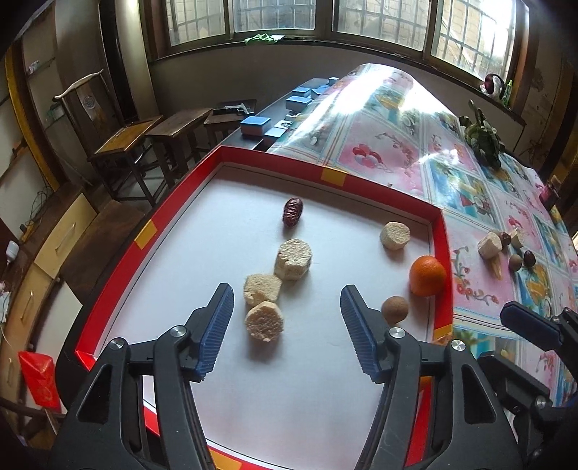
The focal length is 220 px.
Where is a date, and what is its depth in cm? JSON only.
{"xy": [293, 206], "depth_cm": 19.6}
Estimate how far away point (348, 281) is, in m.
0.173
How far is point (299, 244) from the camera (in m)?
0.169
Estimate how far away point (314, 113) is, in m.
0.306
